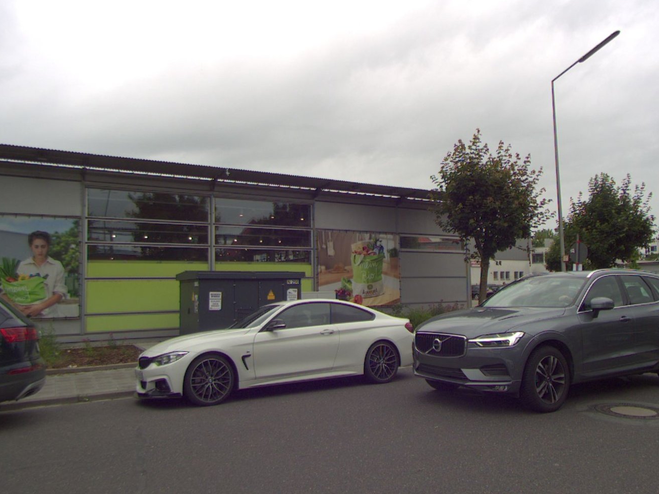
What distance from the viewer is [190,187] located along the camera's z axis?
15.9 meters

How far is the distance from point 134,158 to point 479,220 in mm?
11139

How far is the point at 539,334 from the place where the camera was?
5.57 meters

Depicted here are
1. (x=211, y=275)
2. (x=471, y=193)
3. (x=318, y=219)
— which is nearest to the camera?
(x=211, y=275)

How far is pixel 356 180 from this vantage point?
690 inches

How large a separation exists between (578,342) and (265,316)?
164 inches

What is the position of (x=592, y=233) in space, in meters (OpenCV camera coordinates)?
(12.34, -0.59, 23.21)

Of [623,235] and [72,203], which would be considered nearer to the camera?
[72,203]

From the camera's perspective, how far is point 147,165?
15.0 meters

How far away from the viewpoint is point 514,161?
1798 cm

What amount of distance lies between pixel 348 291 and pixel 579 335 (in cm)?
1283

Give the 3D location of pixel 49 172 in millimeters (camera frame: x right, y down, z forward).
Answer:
(-7868, -2001, 14042)

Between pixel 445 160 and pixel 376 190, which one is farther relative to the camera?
pixel 376 190

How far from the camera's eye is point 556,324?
5749 mm

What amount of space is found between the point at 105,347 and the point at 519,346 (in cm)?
972

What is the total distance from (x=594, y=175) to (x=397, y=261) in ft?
38.0

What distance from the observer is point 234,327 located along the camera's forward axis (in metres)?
6.96

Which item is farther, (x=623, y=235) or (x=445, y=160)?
(x=623, y=235)

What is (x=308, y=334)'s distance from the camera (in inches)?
291

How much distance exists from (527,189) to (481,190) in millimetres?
2287

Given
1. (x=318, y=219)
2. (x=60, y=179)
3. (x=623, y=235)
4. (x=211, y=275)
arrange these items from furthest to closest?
(x=623, y=235) → (x=318, y=219) → (x=60, y=179) → (x=211, y=275)

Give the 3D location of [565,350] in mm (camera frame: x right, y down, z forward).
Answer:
(2779, 1173, 5803)

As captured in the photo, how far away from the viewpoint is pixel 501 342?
566 cm
